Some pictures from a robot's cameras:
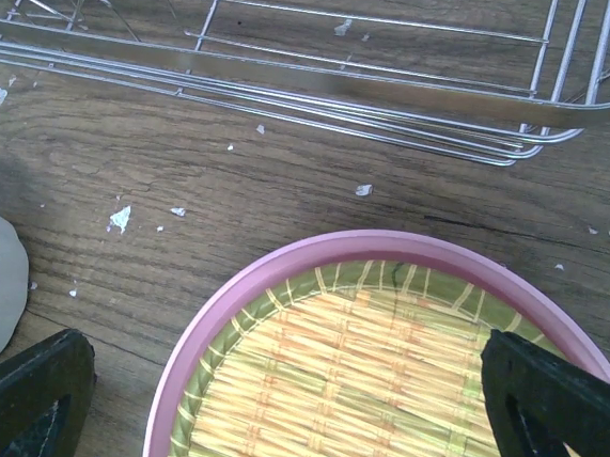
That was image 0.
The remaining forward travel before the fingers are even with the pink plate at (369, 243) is 93 millimetres.
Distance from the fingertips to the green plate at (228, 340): 105 millimetres.
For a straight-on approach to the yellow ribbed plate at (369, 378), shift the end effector 37 millimetres to the right and 76 millimetres down.
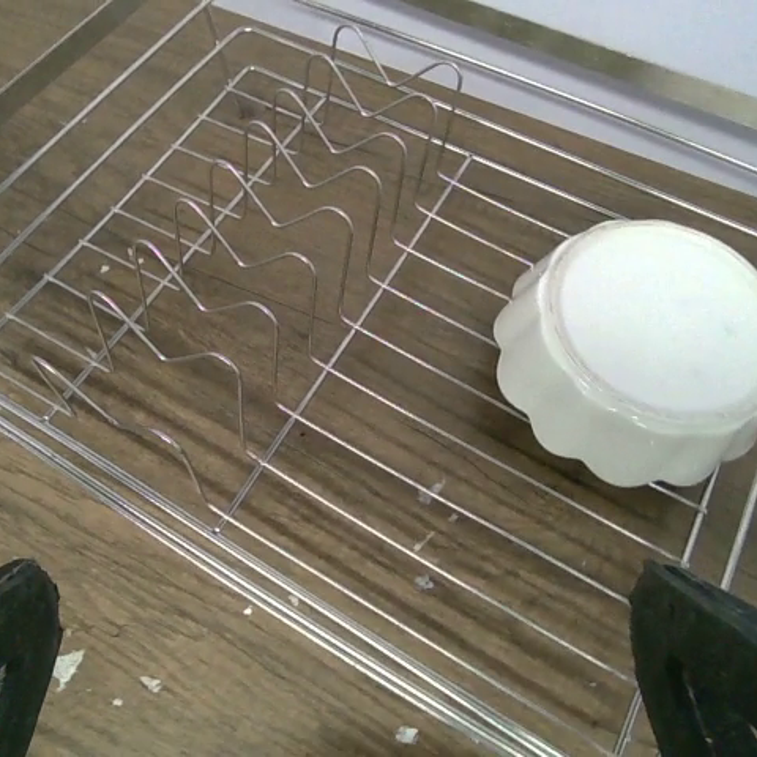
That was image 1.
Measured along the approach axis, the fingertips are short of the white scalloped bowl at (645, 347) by 188 millimetres.
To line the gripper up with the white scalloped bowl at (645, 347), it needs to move 137 millimetres to the right.
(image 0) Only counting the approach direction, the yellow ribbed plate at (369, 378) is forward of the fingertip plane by 63 millimetres.
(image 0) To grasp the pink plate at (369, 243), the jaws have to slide right.
